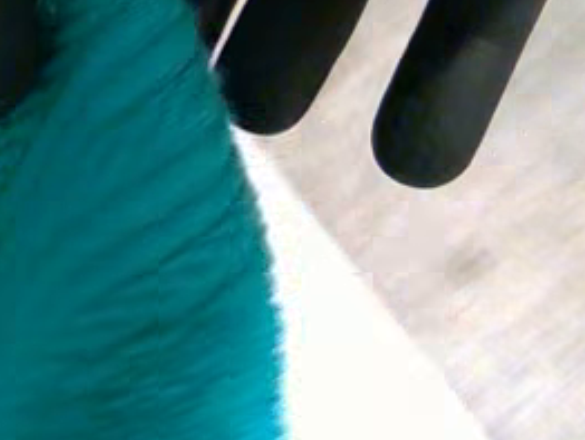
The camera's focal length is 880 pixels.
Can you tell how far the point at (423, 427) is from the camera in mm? 566 mm
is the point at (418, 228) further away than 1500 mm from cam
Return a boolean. false
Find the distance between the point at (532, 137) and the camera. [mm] 619 mm
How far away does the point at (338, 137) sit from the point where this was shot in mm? 668 mm
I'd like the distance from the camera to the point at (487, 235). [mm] 631 mm
